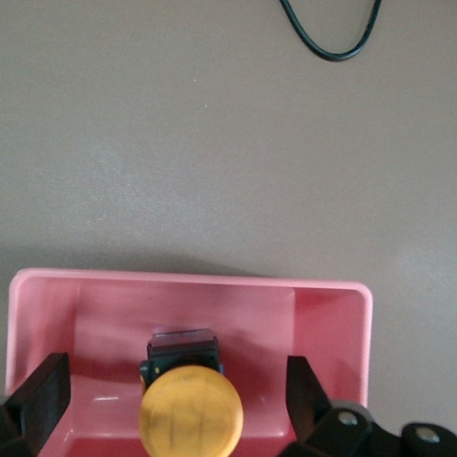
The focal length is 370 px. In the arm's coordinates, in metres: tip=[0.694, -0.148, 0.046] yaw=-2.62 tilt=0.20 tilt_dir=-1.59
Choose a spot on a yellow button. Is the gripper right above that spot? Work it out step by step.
Yellow button: pixel (191, 410)
Going straight down, the gripper lands at: (181, 364)
Error right in the image ~ 0.002 m
Error up in the image ~ -0.008 m
Image right, in the arm's axes = (cos(yaw), sin(yaw)) = (cos(-2.62), sin(-2.62)) = (-0.867, -0.498)
Image up, in the arm's axes = (-sin(yaw), cos(yaw)) = (0.498, -0.867)
Move = error right * image right + error up * image up = 0.002 * (-0.867, -0.498) + (-0.008) * (0.498, -0.867) = (-0.006, 0.006) m
Goal = tip + move = (0.694, -0.148) + (-0.006, 0.006) = (0.688, -0.142) m
Distance to move = sqrt((-0.006)**2 + 0.006**2) = 0.008 m
Lined up (within 0.02 m)? 0.008 < 0.02, so yes
